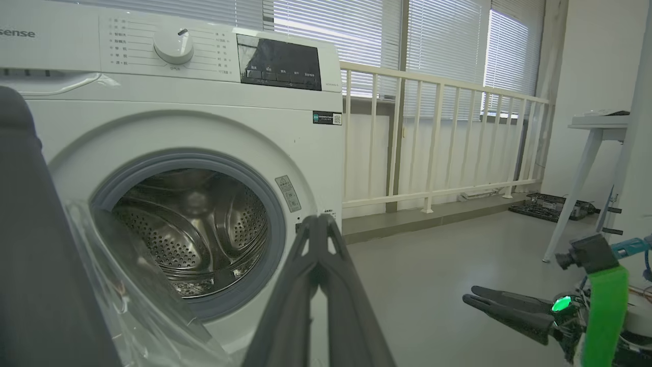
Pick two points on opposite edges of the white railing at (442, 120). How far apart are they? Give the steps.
Real size ≈ 71.2 cm
Edges: (438, 196), (445, 78)
Size in the image = sqrt((445 - 438)^2 + (196 - 78)^2) = 118 px
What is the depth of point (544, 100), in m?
1.773
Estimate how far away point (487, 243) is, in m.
1.344
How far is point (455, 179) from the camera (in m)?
1.670
